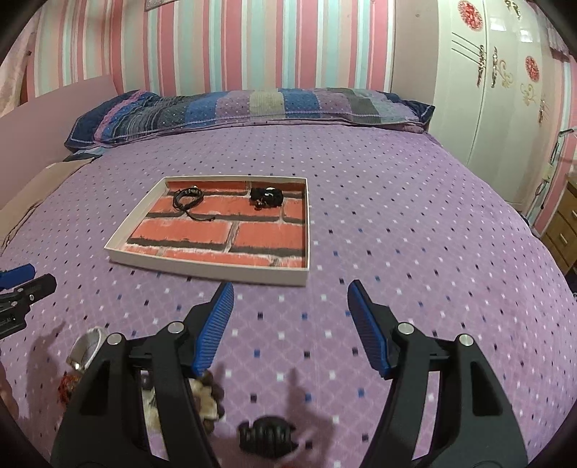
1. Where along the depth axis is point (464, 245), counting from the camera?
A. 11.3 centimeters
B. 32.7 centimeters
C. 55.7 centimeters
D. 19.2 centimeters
B.
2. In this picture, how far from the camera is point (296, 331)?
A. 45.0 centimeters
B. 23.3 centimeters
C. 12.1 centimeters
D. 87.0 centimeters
B.
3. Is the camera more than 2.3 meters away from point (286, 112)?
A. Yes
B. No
B.
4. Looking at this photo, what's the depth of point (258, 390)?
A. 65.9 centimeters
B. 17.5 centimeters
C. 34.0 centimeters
B.
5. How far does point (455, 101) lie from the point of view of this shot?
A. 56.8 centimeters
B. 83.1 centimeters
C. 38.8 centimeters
B.
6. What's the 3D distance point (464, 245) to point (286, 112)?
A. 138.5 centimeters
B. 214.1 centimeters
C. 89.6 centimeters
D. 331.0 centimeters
C.
